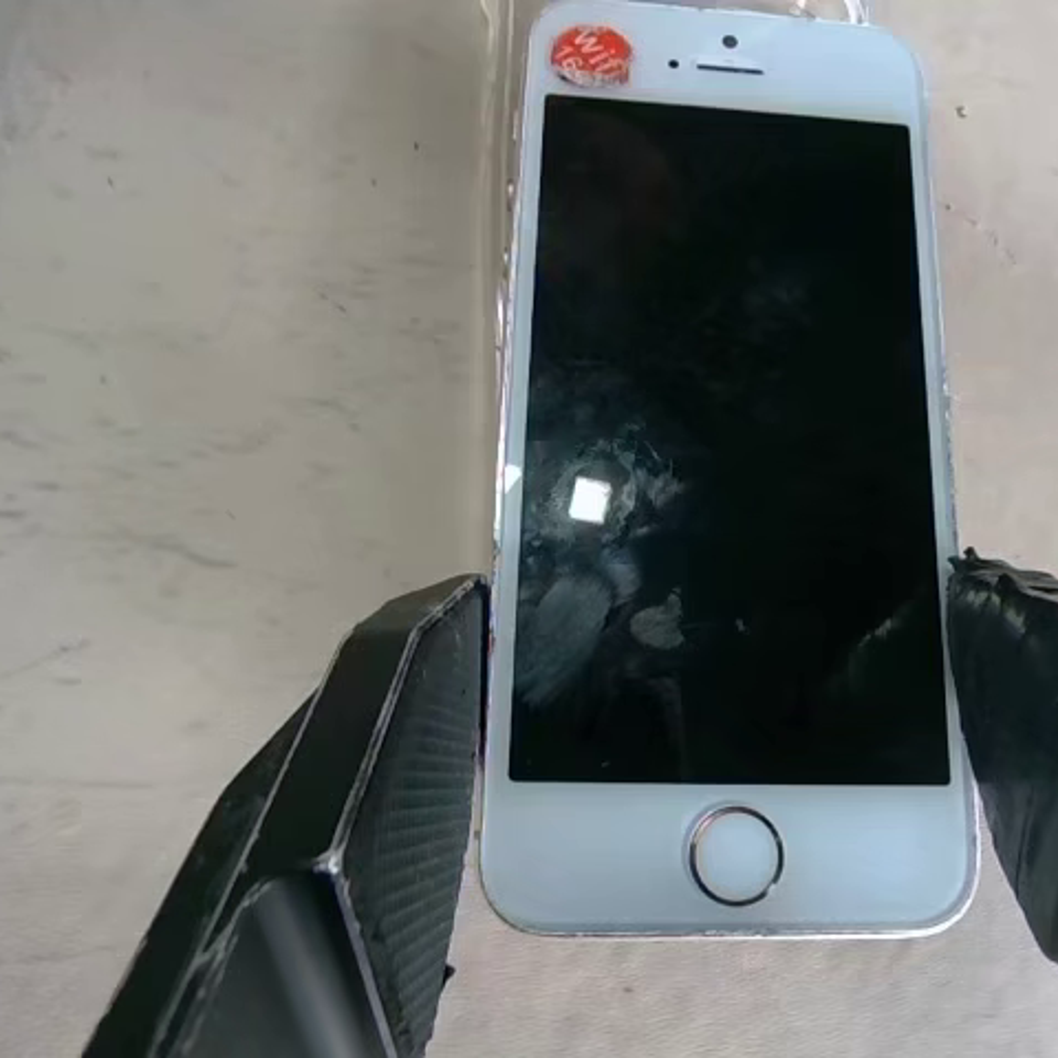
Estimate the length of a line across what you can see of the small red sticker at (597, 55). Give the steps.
Physical size ≈ 1.1 cm
Edges: (549, 55), (633, 55)
Size in pixels = 633 − 549 = 84 px
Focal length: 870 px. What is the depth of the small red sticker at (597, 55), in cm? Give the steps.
Depth = focal length × physical size / size in pixels = 870 × 1.1 / 84 = 11.4 cm
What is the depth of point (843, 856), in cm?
9.4
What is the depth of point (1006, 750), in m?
0.087
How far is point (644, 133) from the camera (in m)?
0.113
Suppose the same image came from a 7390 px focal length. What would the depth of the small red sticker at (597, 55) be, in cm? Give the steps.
Depth = focal length × physical size / size in pixels = 7390 × 1.1 / 84 = 96.8 cm
